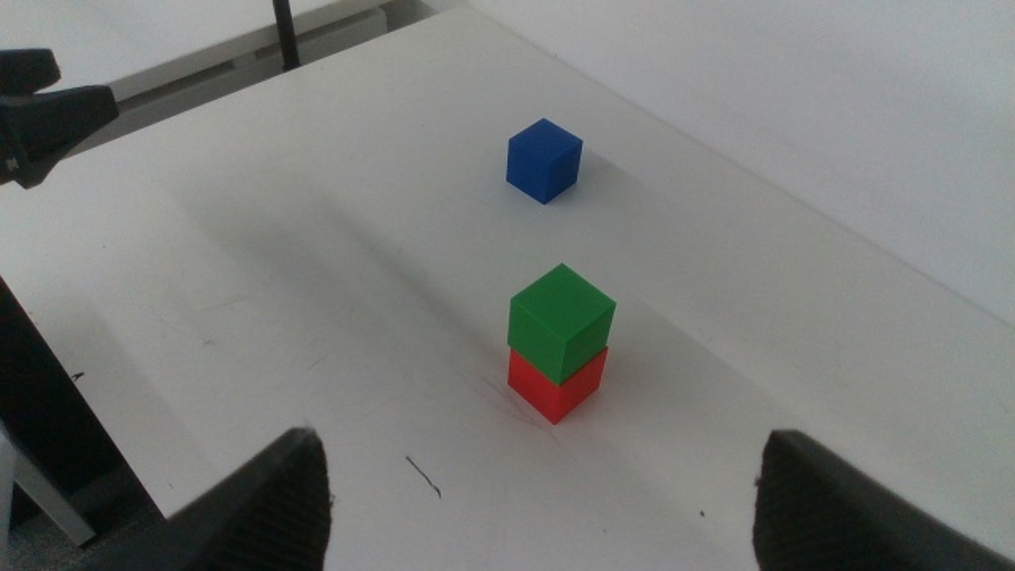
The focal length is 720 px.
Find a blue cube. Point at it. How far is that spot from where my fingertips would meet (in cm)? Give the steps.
Where the fingertips would meet: pixel (547, 475), depth ≈ 11.9 cm
Blue cube: pixel (544, 162), depth ≈ 65.3 cm
Forward = object depth − fingertip depth = 65.3 − 11.9 = 53.4 cm
Right of the fingertips ≈ 2.7 cm
Down from the fingertips ≈ -14.2 cm
Distance = √(forward² + right² + down²) = √(53.4² + 2.7² + (-14.2)²) = 55.3 cm
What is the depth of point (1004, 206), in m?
0.588
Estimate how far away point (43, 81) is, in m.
0.482
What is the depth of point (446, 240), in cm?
64.3
